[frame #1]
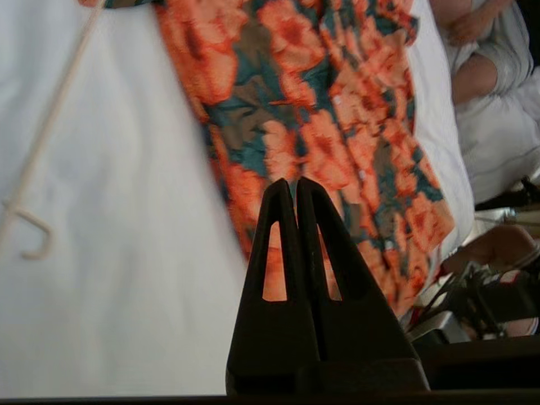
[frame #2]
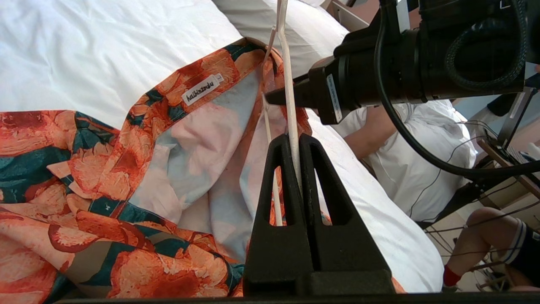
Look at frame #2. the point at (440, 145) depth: 1.183m
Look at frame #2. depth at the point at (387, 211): 0.584m
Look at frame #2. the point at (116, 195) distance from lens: 0.272m
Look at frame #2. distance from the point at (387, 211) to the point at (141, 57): 0.581m
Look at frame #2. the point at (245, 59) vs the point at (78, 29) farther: the point at (78, 29)
